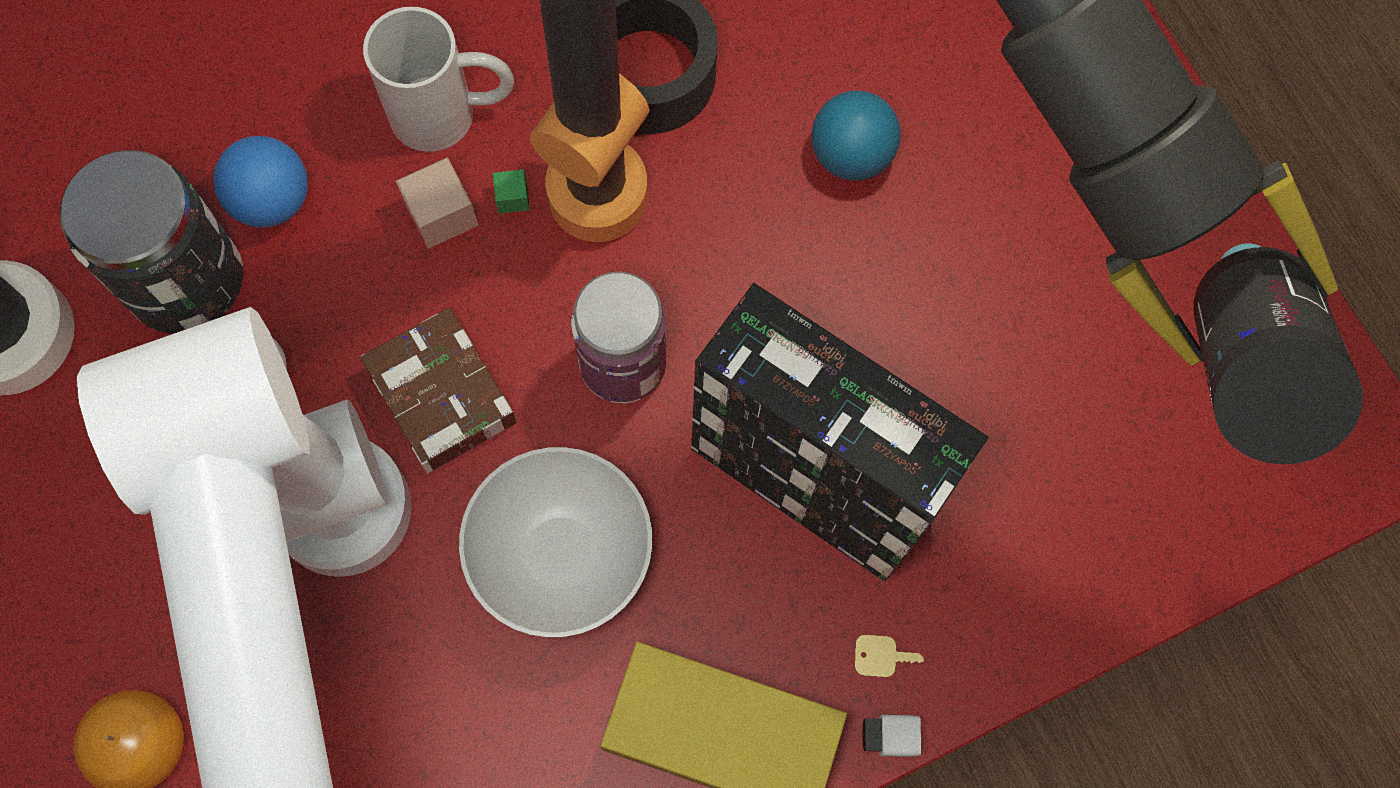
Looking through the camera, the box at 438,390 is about 1.047 meters away.
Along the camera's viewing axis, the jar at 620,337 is 0.973 meters out.
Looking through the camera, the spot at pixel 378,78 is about 1.039 meters away.
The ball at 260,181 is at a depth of 1.054 meters.
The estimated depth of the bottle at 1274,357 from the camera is 0.667 meters.
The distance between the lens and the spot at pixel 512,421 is 1.060 meters.
